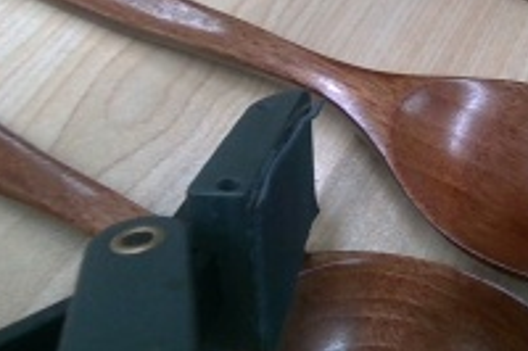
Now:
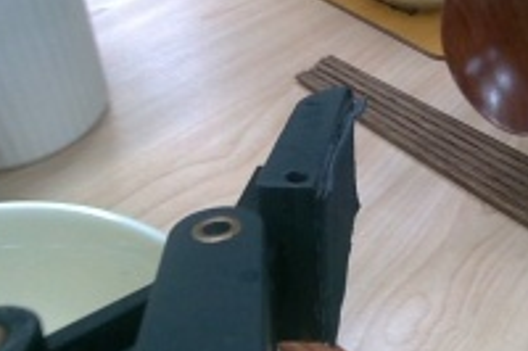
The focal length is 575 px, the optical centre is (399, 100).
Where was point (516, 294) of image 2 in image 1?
[343, 22]
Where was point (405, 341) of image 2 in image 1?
[145, 119]
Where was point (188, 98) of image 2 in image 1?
out of view
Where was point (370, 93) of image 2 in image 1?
out of view
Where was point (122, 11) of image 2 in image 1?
out of view
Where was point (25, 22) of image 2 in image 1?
out of view
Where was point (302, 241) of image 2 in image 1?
on the gripper
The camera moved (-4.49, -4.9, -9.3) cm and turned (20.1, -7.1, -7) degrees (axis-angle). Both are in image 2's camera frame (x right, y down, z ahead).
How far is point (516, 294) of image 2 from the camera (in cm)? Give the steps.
In image 1: (343, 22)
Lens distortion: small
Without the rotation = (343, 22) rotated by (-20.1, 7.1, 7) degrees = (412, 224)
Disparity in x = 412 − 516 = -104 px
Pixels from centre = 412 − 399 = 13 px
Depth = (focal length × move right − pixels from centre × move ahead) ÷ disparity = (575 × (-4.49) − 13 × (-9.3)) ÷ (-104) = (-2581.75 − (-120.9)) ÷ (-104) = -2460.85 ÷ (-104) = 23.7 cm
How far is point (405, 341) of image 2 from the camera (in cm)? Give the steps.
In image 1: (145, 119)
Lens distortion: small
Without the rotation = (145, 119) rotated by (-20.1, 7.1, 7) degrees = (200, 297)
Disparity in x = 200 − 405 = -205 px
Pixels from centre = 200 − 399 = -199 px
Depth = (focal length × move right − pixels from centre × move ahead) ÷ disparity = (575 × (-4.49) − (-199) × (-9.3)) ÷ (-205) = (-2581.75 − 1850.7) ÷ (-205) = -4432.45 ÷ (-205) = 21.6 cm
